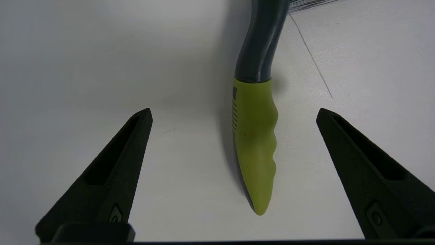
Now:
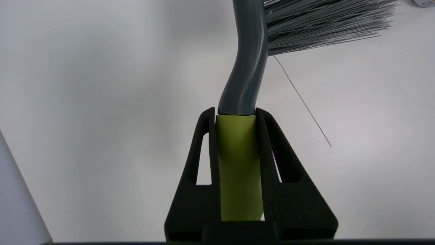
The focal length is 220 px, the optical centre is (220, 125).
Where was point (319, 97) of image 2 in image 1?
[377, 76]
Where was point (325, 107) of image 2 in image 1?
[380, 94]
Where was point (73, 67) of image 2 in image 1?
out of view
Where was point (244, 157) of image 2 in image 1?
moved
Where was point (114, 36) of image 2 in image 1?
out of view
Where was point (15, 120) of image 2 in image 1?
out of view
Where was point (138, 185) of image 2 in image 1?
[47, 175]
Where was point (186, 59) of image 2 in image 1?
out of view
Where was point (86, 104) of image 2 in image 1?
out of view
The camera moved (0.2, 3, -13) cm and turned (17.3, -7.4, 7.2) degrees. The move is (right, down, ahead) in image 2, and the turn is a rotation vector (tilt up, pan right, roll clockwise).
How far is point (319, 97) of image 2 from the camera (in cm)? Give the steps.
In image 1: (377, 76)
Lens distortion: small
Without the rotation = (377, 76) rotated by (-17.3, 7.4, -7.2) degrees = (413, 119)
Shift in x = 413 - 319 = 94 px
Pixels from centre = 413 - 220 = 193 px
Depth = (focal length * move right - pixels from centre * move ahead) / shift = (220 * 0.2 - 193 * (-13)) / 94 = (44 - (-2509)) / 94 = 2553 / 94 = 27.2 cm
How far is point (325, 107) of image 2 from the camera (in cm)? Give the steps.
In image 1: (380, 94)
Lens distortion: small
Without the rotation = (380, 94) rotated by (-17.3, 7.4, -7.2) degrees = (424, 137)
Shift in x = 424 - 325 = 99 px
Pixels from centre = 424 - 220 = 204 px
Depth = (focal length * move right - pixels from centre * move ahead) / shift = (220 * 0.2 - 204 * (-13)) / 99 = (44 - (-2652)) / 99 = 2696 / 99 = 27.2 cm
